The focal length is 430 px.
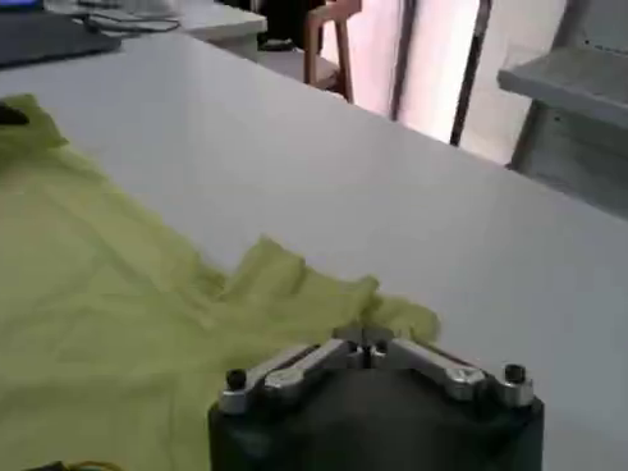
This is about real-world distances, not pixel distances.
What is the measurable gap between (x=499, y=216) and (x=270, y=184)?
7.43 inches

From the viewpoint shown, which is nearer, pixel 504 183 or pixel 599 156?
pixel 504 183

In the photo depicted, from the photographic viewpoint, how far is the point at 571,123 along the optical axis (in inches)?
43.95

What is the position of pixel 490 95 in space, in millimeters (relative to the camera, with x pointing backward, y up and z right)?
(-1330, 453, 572)

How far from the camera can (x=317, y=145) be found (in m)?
0.422

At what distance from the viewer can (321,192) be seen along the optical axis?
0.352 m

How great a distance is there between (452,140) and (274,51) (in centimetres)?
114.6

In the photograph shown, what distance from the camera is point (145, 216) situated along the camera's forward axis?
322 mm

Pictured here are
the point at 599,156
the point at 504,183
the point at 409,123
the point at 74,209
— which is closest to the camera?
the point at 74,209

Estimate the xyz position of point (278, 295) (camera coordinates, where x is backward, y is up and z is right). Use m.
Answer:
(-0.257, -0.036, -0.021)

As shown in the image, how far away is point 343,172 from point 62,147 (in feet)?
0.825

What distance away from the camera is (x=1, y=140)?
14.65 inches

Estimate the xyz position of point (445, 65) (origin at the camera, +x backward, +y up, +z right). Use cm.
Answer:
(-162.4, 66.2, 51.7)

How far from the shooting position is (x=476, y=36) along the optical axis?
787mm

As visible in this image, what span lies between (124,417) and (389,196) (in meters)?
0.241

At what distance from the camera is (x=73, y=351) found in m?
0.226

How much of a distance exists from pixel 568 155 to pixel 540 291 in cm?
109.6

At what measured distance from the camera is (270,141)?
1.401 ft

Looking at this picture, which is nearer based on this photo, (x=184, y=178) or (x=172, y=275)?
(x=172, y=275)

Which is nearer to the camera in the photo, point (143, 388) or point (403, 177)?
point (143, 388)

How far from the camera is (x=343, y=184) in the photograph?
14.28 inches

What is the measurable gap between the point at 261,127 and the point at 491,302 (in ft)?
0.987

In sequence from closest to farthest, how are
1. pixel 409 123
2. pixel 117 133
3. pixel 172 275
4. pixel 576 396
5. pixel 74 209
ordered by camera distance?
pixel 576 396 → pixel 172 275 → pixel 74 209 → pixel 117 133 → pixel 409 123
